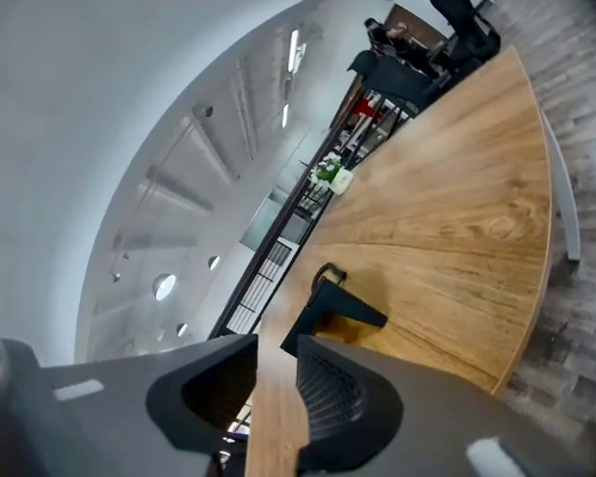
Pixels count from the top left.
Is point (175,107) or is point (366,295) the farther one from the camera? Answer in JSON.
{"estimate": "point (175,107)"}
how far point (366,295) from point (175,107)
Measure in m. Answer in JSON.
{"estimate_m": 1.713}
Estimate the camera's range to point (311,150). Measure in m. Answer in JSON.
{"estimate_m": 5.714}
how far away is point (434,333) from the camera in this shot
Measure in m. Answer in JSON.
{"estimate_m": 0.150}
Guess how far point (197,338) is from the lens. Measure in m. Answer in JSON.
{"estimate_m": 5.538}
Does the gap between the lens and point (172,125) exceed 0.5 m? Answer in JSON.
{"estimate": true}
